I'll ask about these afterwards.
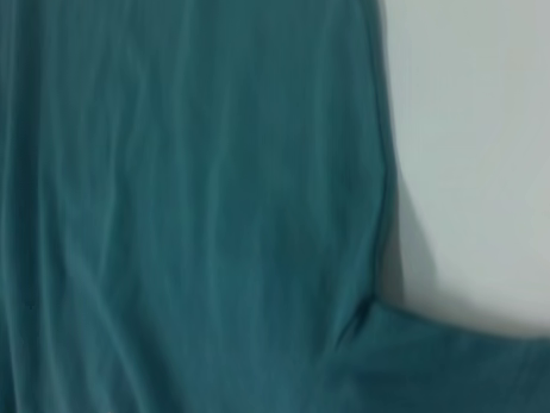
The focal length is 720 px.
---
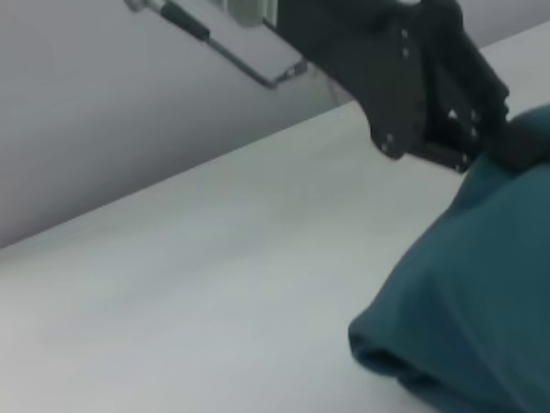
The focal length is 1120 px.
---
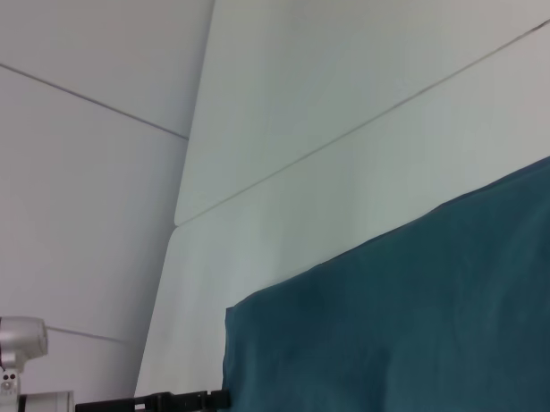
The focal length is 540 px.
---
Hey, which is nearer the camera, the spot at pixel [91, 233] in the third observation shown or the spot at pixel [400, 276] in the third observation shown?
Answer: the spot at pixel [400, 276] in the third observation shown
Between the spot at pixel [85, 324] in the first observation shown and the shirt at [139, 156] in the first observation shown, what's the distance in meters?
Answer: 0.099 metres
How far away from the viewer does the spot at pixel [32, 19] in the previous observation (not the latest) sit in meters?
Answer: 0.873 metres
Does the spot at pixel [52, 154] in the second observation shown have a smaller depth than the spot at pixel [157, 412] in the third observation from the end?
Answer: no
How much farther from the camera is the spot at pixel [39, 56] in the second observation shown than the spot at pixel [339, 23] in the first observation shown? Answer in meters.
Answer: 0.564 metres
